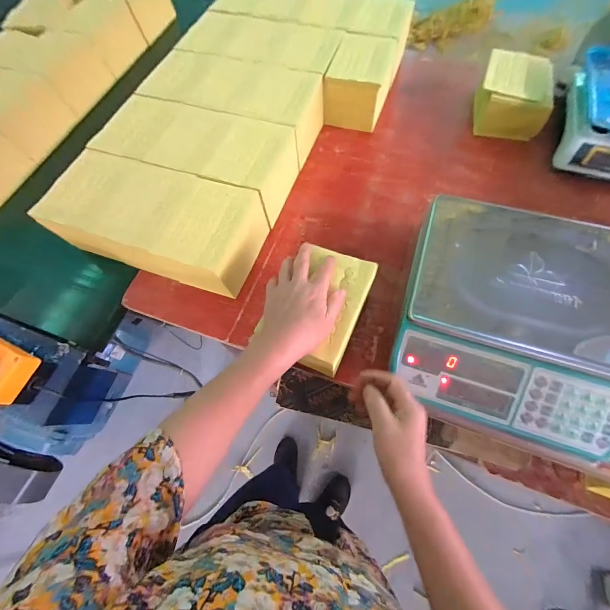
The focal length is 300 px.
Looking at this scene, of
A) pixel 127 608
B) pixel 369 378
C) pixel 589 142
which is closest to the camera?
pixel 127 608

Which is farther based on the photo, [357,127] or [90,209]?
[357,127]

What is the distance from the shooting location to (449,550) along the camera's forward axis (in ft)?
0.96

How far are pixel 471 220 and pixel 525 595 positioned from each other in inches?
55.28

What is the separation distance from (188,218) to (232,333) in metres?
0.20

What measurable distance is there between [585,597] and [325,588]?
1.46 m

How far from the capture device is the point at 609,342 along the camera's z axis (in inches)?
14.66

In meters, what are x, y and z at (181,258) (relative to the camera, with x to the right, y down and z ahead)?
(-0.193, -0.073, 0.475)

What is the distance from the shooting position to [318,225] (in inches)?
23.51

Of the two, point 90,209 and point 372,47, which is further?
point 372,47

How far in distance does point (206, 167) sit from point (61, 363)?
16.01 inches

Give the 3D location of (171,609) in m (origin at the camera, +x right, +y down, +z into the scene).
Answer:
(-0.084, 0.192, 0.191)

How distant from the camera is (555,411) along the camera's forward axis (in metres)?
0.39

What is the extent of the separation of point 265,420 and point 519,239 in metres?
1.08

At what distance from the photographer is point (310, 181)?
0.64m

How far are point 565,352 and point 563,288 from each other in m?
0.09

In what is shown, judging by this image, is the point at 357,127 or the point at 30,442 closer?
the point at 357,127

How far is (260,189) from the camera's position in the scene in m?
0.52

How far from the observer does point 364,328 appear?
0.51 meters

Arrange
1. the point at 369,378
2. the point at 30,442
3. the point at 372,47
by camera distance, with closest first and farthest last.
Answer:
the point at 369,378
the point at 372,47
the point at 30,442

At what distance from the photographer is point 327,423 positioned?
1.25 m

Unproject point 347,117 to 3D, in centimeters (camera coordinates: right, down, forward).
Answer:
(9.5, -42.1, 68.0)

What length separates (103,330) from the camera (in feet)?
1.84
